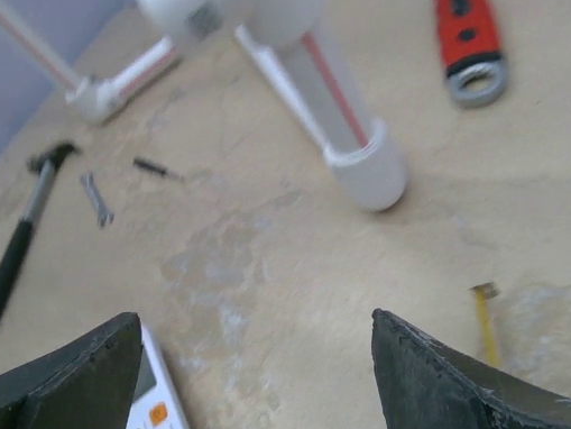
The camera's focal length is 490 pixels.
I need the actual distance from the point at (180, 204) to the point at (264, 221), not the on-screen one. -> roughly 3.7 inches
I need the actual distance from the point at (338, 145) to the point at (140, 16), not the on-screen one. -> roughly 24.7 inches
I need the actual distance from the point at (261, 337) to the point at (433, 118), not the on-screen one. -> roughly 6.7 inches
